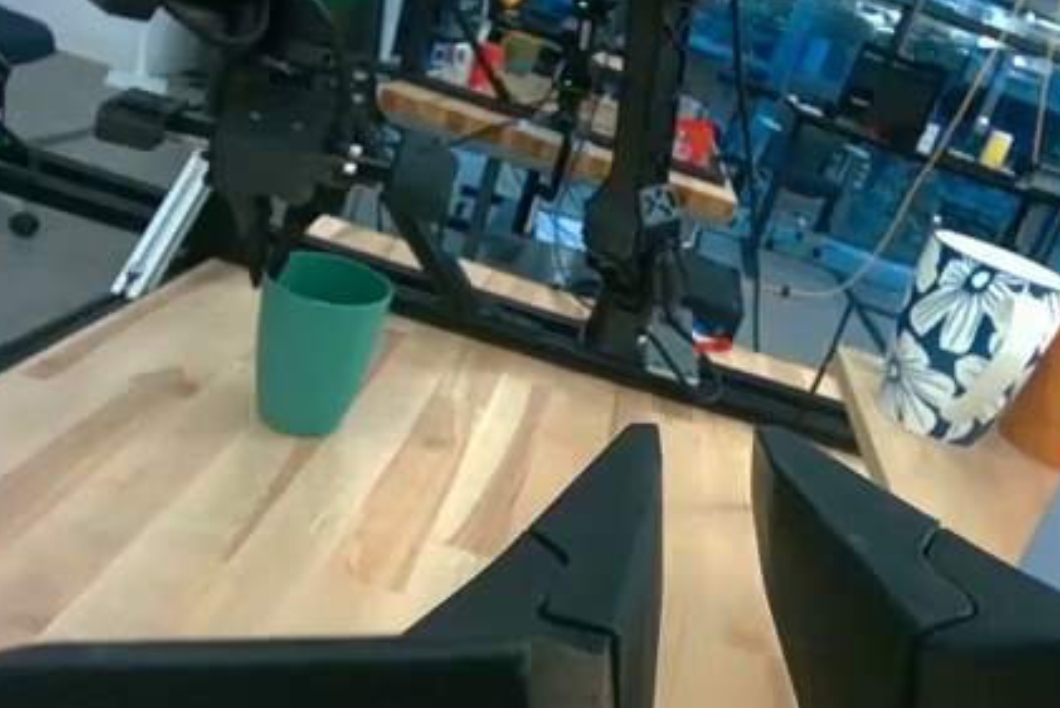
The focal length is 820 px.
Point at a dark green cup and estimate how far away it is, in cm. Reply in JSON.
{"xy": [295, 409], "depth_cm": 50.6}
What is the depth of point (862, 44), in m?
4.793
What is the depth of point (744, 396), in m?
0.770
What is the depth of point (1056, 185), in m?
4.758
